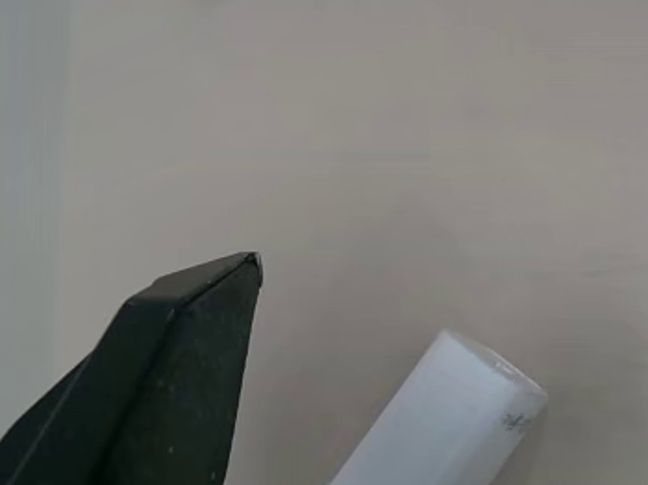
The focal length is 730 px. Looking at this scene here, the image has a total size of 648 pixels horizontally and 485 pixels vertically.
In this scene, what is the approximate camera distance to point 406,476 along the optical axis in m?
0.139

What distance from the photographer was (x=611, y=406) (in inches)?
5.68

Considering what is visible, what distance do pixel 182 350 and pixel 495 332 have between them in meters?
0.104

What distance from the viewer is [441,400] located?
0.456 ft

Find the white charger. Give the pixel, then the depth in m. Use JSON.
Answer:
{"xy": [434, 471], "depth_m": 0.136}

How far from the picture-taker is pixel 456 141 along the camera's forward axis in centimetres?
18.6

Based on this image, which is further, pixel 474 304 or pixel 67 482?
pixel 474 304

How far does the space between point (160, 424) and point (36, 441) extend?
0.011 m

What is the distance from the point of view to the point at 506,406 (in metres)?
0.133

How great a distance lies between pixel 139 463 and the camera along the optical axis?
0.224 ft

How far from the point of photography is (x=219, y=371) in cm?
9.0

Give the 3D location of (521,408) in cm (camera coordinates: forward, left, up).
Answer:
(13.7, -3.8, -3.2)

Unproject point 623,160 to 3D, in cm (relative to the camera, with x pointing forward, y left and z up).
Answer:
(16.3, -7.0, 1.9)

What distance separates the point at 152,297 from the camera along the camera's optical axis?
82 mm

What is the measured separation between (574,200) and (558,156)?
13 mm

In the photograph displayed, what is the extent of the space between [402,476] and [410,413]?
1.2 cm

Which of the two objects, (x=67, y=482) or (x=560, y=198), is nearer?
(x=67, y=482)
